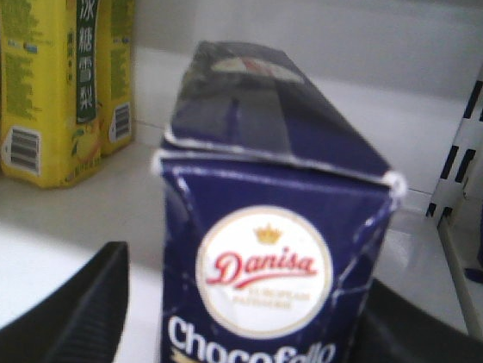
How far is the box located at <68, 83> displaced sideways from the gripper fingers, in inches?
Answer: 4 inches left, approximately.
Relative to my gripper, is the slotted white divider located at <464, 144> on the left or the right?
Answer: Confirmed: right.
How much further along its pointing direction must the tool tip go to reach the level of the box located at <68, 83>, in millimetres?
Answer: Roughly 181 millimetres.
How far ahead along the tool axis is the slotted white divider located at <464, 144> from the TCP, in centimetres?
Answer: 20 centimetres in the pointing direction.
